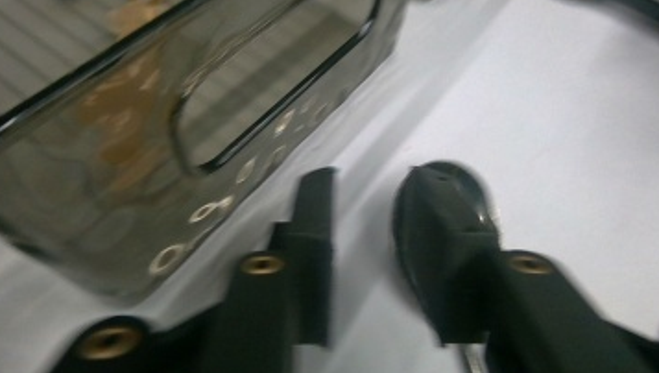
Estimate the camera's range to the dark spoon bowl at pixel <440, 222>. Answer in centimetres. Maybe 8.1 cm.
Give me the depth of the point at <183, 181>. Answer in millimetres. Estimated at 95 mm.
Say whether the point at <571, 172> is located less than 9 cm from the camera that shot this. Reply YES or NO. NO.
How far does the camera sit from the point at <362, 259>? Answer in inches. 5.1 in.
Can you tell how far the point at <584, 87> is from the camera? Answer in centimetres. 18.0 cm, roughly.
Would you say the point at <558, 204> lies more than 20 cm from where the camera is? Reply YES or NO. NO.
